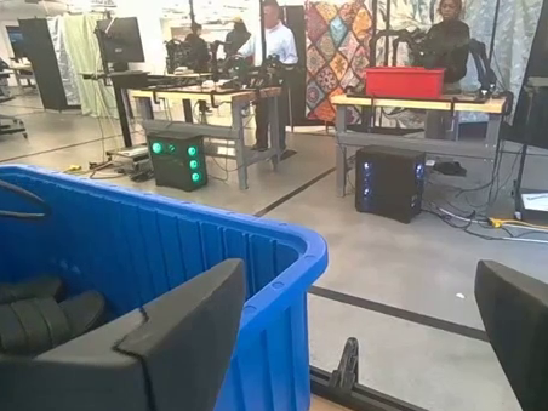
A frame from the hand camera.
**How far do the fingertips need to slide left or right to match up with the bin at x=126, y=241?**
Left by 9.8 in.

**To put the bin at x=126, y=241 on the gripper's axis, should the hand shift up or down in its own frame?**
Down.

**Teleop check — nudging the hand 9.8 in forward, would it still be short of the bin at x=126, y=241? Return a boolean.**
True

